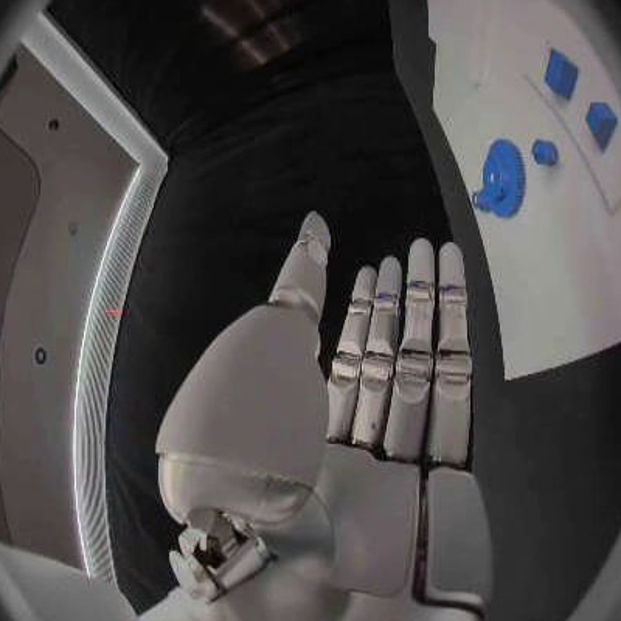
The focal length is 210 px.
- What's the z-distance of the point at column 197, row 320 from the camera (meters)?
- roughly 0.756 meters
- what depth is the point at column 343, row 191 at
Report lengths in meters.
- roughly 0.683 meters
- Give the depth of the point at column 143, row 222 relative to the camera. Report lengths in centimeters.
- roughly 118.1 centimeters
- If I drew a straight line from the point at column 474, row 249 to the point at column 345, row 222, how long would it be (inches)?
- roughly 18.1 inches
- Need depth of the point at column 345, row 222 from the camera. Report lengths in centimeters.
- roughly 64.7 centimeters
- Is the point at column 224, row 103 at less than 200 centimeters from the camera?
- yes
